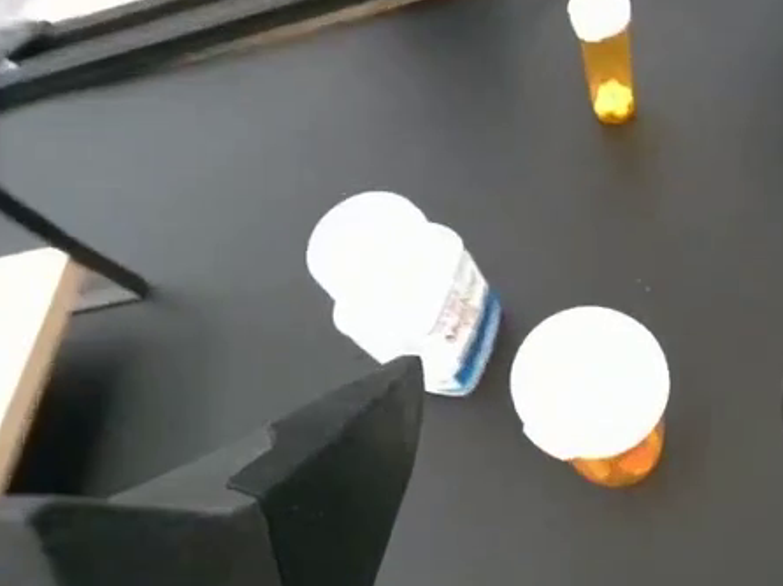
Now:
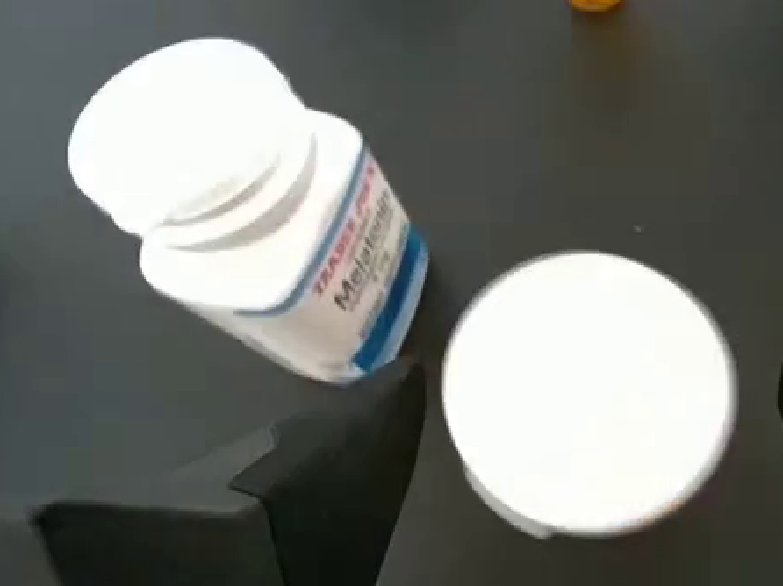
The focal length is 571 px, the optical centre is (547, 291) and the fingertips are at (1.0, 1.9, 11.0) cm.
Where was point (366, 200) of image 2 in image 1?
[463, 277]
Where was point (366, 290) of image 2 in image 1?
[461, 331]
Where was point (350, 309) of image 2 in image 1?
[453, 344]
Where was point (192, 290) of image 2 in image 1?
[364, 333]
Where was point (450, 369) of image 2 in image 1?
[512, 377]
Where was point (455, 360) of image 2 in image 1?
[516, 372]
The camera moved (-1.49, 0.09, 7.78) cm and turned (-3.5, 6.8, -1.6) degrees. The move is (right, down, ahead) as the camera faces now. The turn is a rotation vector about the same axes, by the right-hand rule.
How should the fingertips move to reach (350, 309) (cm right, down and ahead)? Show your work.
In image 1: (453, 344)
Lens distortion: small
Without the rotation = (453, 344) rotated by (3.5, -6.8, 1.6) degrees = (381, 306)
Parallax in x = 381 - 350 = 31 px
Pixels from centre = 381 - 547 = -166 px
Depth = (focal length × move right - pixels from centre × move ahead) / parallax = (571 × (-1.49) - (-166) × 7.78) / 31 = (-850.79 - (-1291.48)) / 31 = 440.69 / 31 = 14.2 cm
Right of the camera = (x - centre x) × depth / focal length = (350 - 547) × 14.2 / 571 = -4.9 cm
Down from the camera = (y - centre y) × depth / focal length = (309 - 291) × 14.2 / 571 = 0.4 cm
From the fingertips = (right, down, depth) - fingertips = (-4.9, 0.4, 14.2) - (1.0, 1.9, 11.0) = (-5.9, -1.5, 3.2) cm
Would the fingertips close on that exact spot? no
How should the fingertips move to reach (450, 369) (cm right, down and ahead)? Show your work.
In image 1: (512, 377)
Lens distortion: small, but there's too little parallax to triangulate reliably
Depth by eye ≈ 9.4 cm
Right of the camera = (x - centre x) × depth / focal length = (450 - 547) × 9.4 / 571 = -1.6 cm
Down from the camera = (y - centre y) × depth / focal length = (369 - 291) × 9.4 / 571 = 1.3 cm
From the fingertips = (right, down, depth) - fingertips = (-1.6, 1.3, 9.4) - (1.0, 1.9, 11.0) = (-2.6, -0.6, -1.6) cm
Would the fingertips close on that exact spot? maybe
